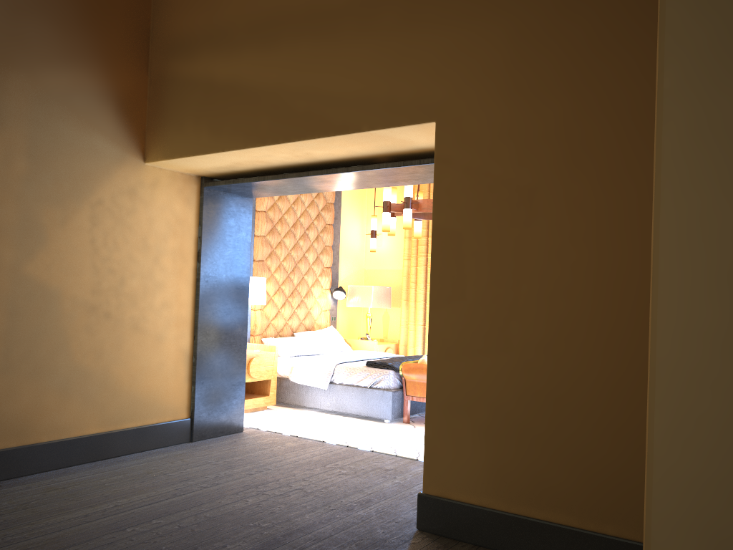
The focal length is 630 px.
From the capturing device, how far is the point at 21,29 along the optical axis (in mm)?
4049

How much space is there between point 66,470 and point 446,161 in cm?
321

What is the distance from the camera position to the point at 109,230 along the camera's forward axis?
4598 millimetres

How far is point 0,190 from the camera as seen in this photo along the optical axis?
13.0 feet

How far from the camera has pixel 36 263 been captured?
415 cm

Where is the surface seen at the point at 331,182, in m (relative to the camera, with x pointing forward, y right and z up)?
(4.84, -0.27, 0.81)

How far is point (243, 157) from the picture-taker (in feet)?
14.8

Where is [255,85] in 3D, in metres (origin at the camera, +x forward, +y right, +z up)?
(4.21, -0.73, 1.35)

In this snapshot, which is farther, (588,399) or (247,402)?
(247,402)

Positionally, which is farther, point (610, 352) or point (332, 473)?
point (332, 473)

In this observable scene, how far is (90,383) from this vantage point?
4493 mm

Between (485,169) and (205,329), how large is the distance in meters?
2.99

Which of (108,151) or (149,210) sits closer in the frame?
(108,151)

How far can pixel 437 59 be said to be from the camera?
3.46m

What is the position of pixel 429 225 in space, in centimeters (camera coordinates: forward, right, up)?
(874, 86, 86)

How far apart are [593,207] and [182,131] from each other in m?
3.01

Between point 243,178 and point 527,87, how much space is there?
8.40 ft

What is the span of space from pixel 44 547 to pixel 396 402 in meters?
3.79

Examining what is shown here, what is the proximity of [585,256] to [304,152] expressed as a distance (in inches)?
82.6

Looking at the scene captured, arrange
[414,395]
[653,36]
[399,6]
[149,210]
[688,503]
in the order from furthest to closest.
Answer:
[414,395] → [149,210] → [399,6] → [653,36] → [688,503]

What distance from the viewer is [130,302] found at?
4.75 metres

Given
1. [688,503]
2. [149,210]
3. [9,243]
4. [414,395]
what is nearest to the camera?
[688,503]

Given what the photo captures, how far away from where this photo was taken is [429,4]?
350 centimetres
